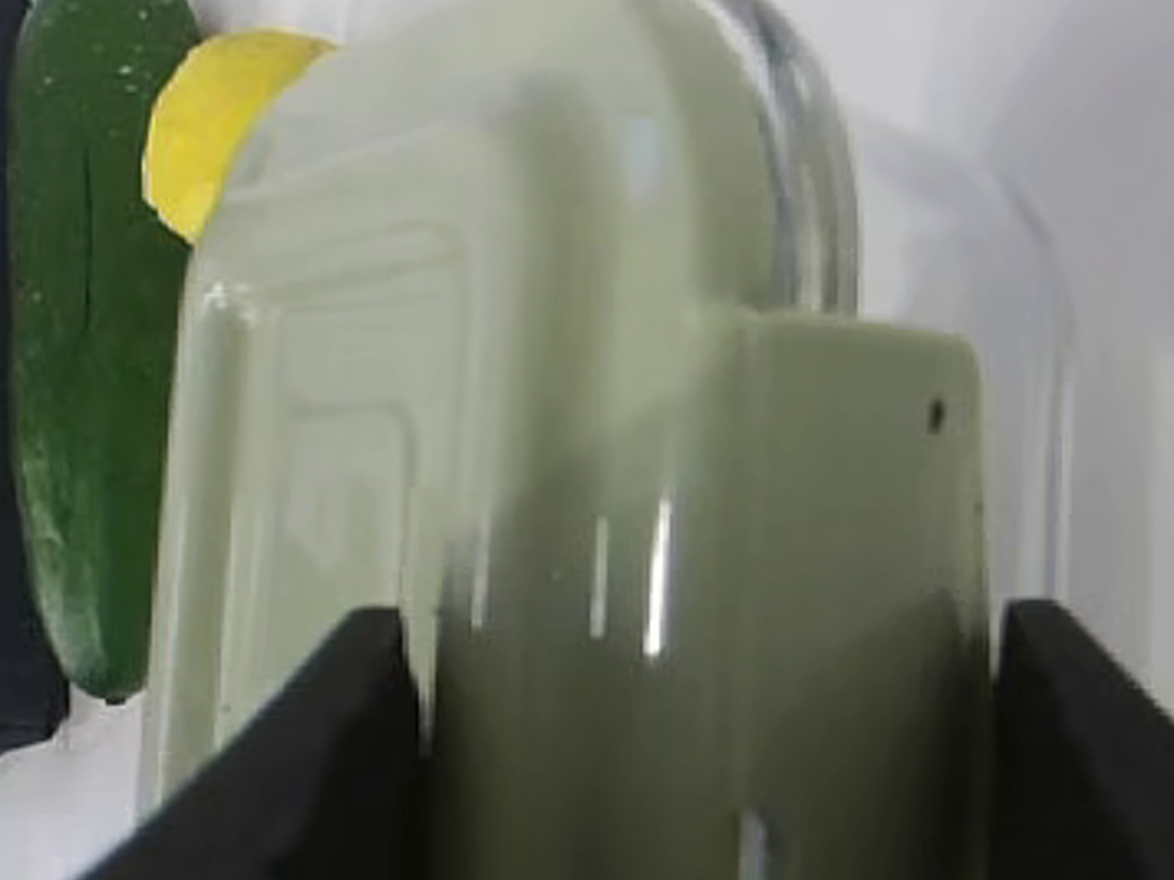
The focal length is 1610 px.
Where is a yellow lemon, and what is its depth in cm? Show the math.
Location: (232, 74)
Opposite edges: (152, 203), (273, 31)
Size in pixels = √((273 - 152)² + (203 - 31)²) = 210 px
Real size ≈ 3.9 cm
Depth = focal length × real size / size in pixels = 1610 × 3.9 / 210 = 29.9 cm
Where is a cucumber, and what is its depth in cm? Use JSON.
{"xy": [107, 31], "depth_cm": 38.1}
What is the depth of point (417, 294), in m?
0.131
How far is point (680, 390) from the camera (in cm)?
10.3
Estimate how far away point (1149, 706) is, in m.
0.100
